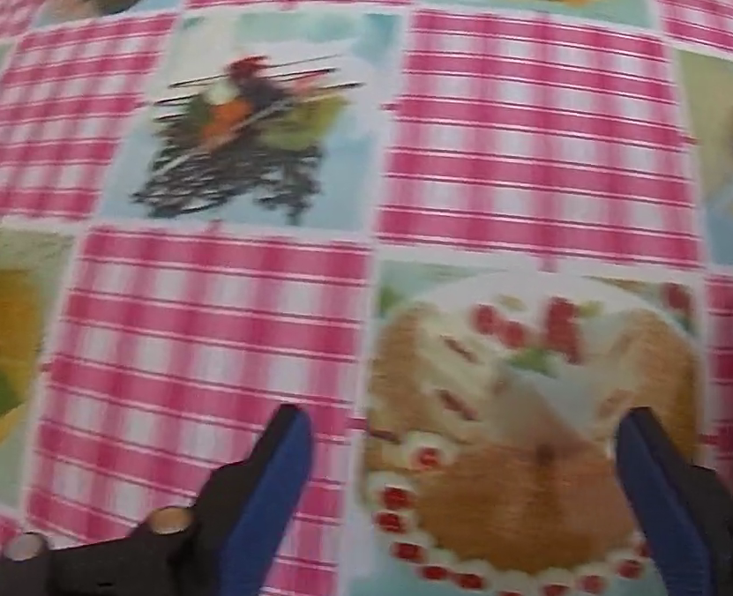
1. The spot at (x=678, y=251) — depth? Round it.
7 inches
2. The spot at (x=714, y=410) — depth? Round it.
6 inches
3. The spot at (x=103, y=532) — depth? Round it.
7 inches
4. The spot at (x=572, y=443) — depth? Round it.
6 inches
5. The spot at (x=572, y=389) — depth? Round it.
7 inches
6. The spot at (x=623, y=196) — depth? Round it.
8 inches
